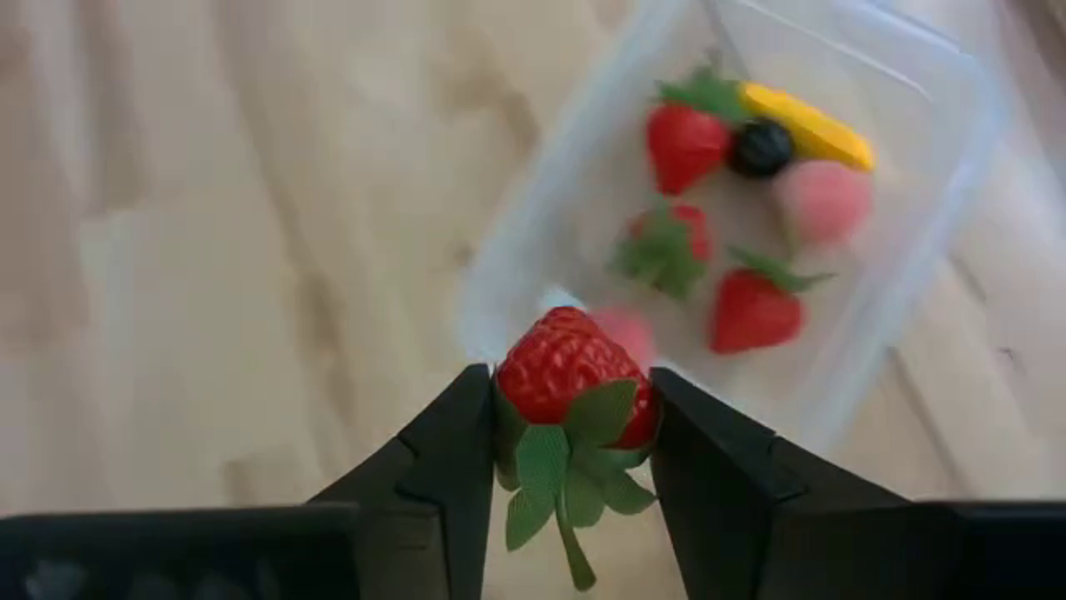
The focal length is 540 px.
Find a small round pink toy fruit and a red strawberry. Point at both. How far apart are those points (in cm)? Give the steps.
Small round pink toy fruit: at (823, 192), depth ≈ 19.4 cm
Red strawberry: at (687, 132), depth ≈ 19.9 cm
Gap in the image plane ≈ 5.3 cm
Depth gap = 19.9 − 19.4 = 0.5 cm
Total distance = √(gap in the image plane² + depth gap²) = √(5.3² + 0.5²) = 5.3 cm
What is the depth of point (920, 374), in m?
0.208
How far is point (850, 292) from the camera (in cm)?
21.5
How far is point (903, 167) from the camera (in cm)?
22.0
